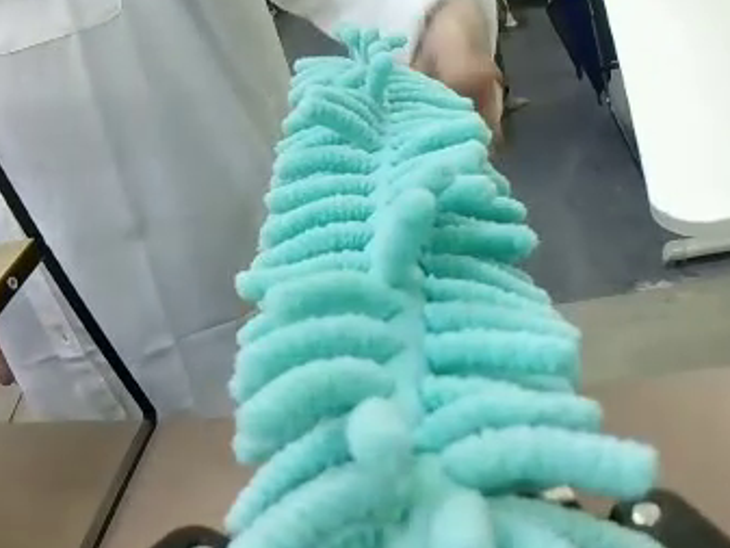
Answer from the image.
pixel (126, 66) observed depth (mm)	577
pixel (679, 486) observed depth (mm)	359
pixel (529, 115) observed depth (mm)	2467
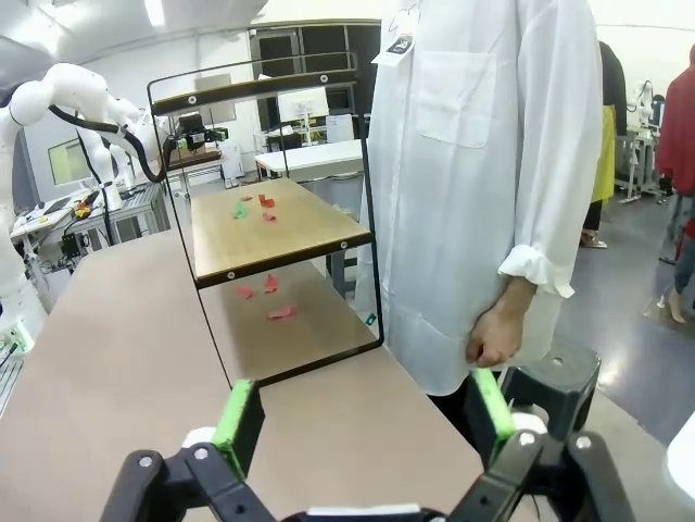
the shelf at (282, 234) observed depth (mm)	471
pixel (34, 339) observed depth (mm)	790
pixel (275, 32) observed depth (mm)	5287
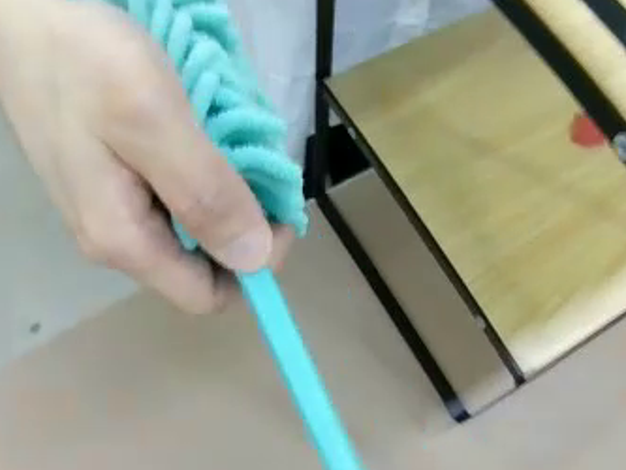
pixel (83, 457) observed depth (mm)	461
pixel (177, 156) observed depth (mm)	192
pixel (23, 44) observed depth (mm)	199
